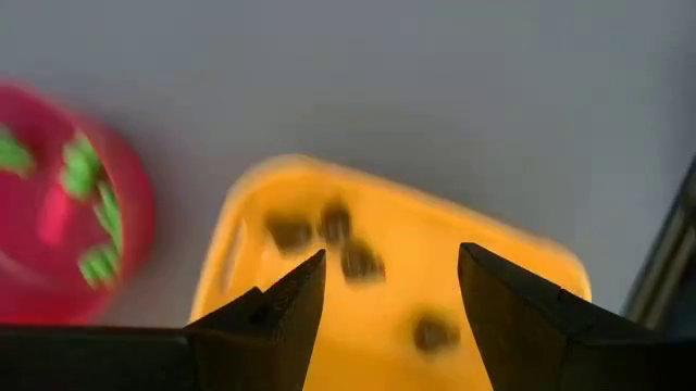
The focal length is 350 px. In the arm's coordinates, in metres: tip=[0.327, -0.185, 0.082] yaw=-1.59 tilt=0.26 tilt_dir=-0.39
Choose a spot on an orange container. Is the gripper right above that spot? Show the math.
Orange container: at (381, 250)
Going straight down, the gripper lands at: (355, 218)
Offset right in the image: about 0.014 m
Offset up in the image: about -0.019 m
Image right, in the arm's axes = (cos(yaw), sin(yaw)) = (cos(-1.59), sin(-1.59)) = (-0.019, -1.000)
Image up, in the arm's axes = (-sin(yaw), cos(yaw)) = (1.000, -0.019)
Move = offset right * image right + offset up * image up = 0.014 * (-0.019, -1.000) + (-0.019) * (1.000, -0.019) = (-0.019, -0.014) m
Goal = tip + move = (0.327, -0.185) + (-0.019, -0.014) = (0.308, -0.199) m
Distance to move = sqrt((-0.019)^2 + (-0.014)^2) = 0.024 m
Lined up (within 0.02 m)? 0.024 >= 0.02, so no
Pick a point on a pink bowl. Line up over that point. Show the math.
Pink bowl: at (65, 206)
Going straight down, the gripper lands at: (355, 218)
Offset right in the image: about -0.155 m
Offset up in the image: about 0.008 m
Image right, in the arm's axes = (cos(yaw), sin(yaw)) = (cos(-1.59), sin(-1.59)) = (-0.019, -1.000)
Image up, in the arm's axes = (-sin(yaw), cos(yaw)) = (1.000, -0.019)
Move = offset right * image right + offset up * image up = -0.155 * (-0.019, -1.000) + 0.008 * (1.000, -0.019) = (0.011, 0.155) m
Goal = tip + move = (0.327, -0.185) + (0.011, 0.155) = (0.338, -0.030) m
Distance to move = sqrt(0.011^2 + 0.155^2) = 0.155 m
Lined up already (within 0.02 m)? 0.155 >= 0.02, so no
